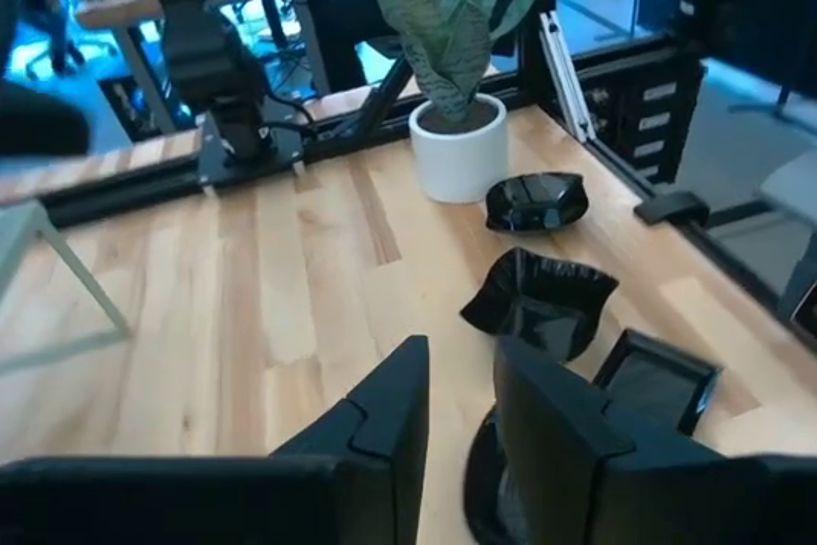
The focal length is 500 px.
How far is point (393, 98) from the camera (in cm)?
58.4
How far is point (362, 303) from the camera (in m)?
0.417
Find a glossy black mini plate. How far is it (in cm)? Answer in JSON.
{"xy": [535, 202], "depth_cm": 42.8}
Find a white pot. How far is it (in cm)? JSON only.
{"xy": [461, 161], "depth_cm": 46.3}
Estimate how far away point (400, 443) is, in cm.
6.3
